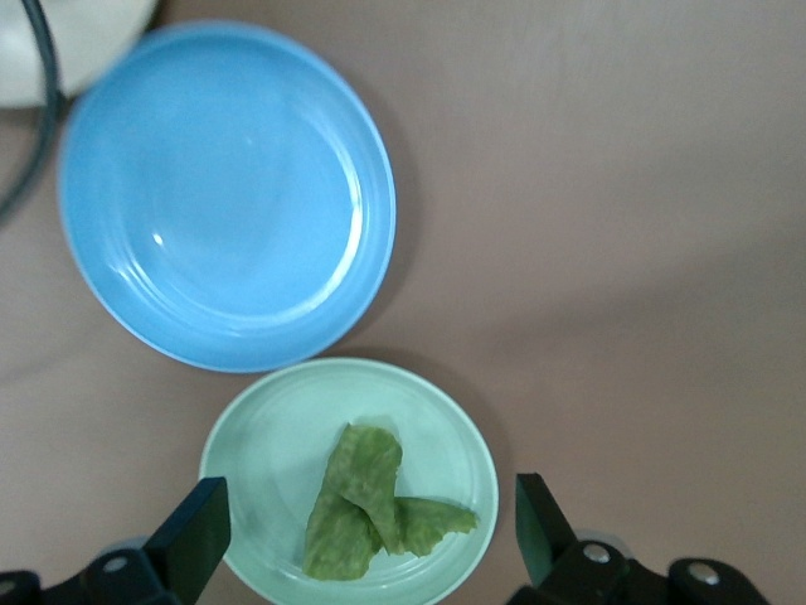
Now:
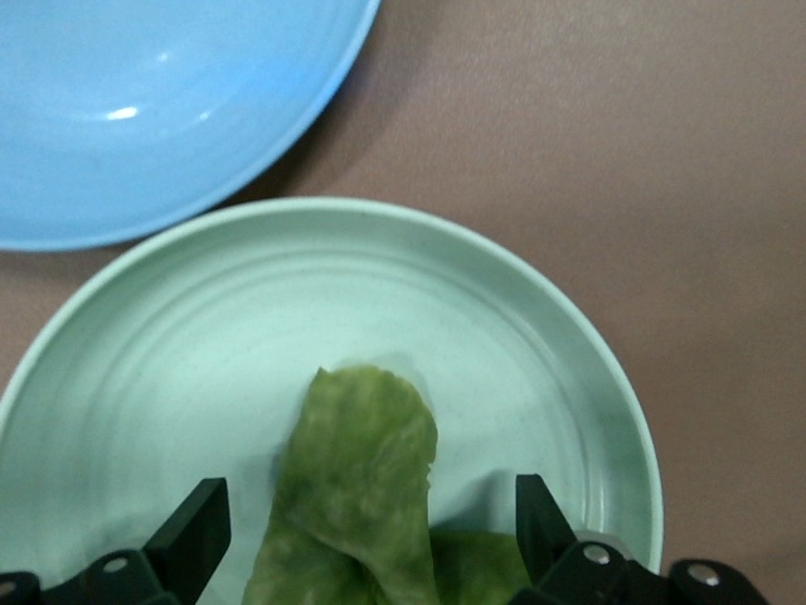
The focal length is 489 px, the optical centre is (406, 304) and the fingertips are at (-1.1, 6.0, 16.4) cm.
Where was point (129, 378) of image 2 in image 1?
[259, 417]
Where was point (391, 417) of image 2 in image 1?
[379, 448]
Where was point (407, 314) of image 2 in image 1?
[391, 398]
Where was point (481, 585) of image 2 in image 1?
[418, 523]
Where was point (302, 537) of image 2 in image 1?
[337, 496]
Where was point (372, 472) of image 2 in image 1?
[369, 471]
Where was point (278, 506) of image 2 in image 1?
[326, 481]
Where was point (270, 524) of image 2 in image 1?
[322, 488]
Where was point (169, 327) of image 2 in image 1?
[278, 396]
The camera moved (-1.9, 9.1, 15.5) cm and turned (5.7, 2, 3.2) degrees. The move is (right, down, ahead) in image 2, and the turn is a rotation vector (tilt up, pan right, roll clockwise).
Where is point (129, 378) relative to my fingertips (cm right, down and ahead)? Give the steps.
In image 1: (259, 417)
Lens distortion: small
Corrected for the turn = (259, 417) rotated by (-5.7, -2, -3.2) degrees = (244, 480)
Parallax in x = 244 - 129 = 115 px
Pixels from centre = 244 - 406 = -162 px
Depth = (focal length * move right - pixels from centre * move ahead) / parallax = (489 * (-1.9) - (-162) * 15.5) / 115 = (-929.1 - (-2511)) / 115 = 1581.9 / 115 = 13.8 cm
Right of the camera = (x - centre x) * depth / focal length = (129 - 406) * 13.8 / 489 = -7.8 cm
Down from the camera = (y - centre y) * depth / focal length = (378 - 304) * 13.8 / 489 = 2.1 cm
From the fingertips = (right, down, depth) - fingertips = (-7.8, 2.1, 13.8) - (-1.1, 6.0, 16.4) = (-6.7, -3.9, -2.6) cm
Between the fingers? no
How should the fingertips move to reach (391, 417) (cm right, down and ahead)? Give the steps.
In image 1: (379, 448)
Lens distortion: small
Corrected for the turn = (379, 448) rotated by (-5.7, -2, -3.2) degrees = (370, 505)
Parallax in y = 505 - 417 = 88 px
Pixels from centre = 505 - 304 = 201 px
Depth = (focal length * move down - pixels from centre * move ahead) / parallax = (489 * 9.1 - 201 * 15.5) / 88 = (4449.9 - 3115.5) / 88 = 1334.4 / 88 = 15.2 cm
Right of the camera = (x - centre x) * depth / focal length = (391 - 406) * 15.2 / 489 = -0.5 cm
Down from the camera = (y - centre y) * depth / focal length = (417 - 304) * 15.2 / 489 = 3.5 cm
From the fingertips = (right, down, depth) - fingertips = (-0.5, 3.5, 15.2) - (-1.1, 6.0, 16.4) = (0.6, -2.5, -1.2) cm
Between the fingers? no
